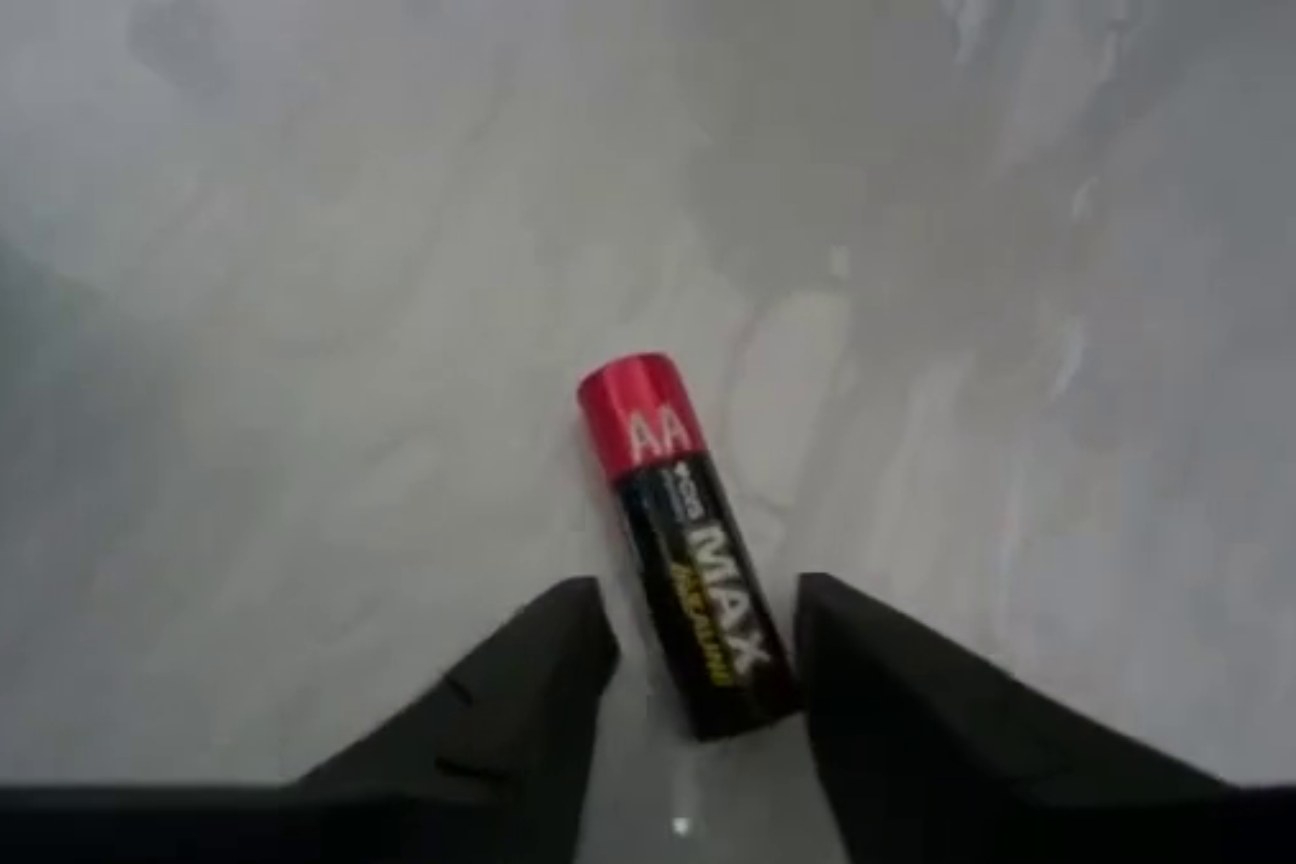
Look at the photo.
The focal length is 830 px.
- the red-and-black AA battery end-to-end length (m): 0.048
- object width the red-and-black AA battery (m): 0.013
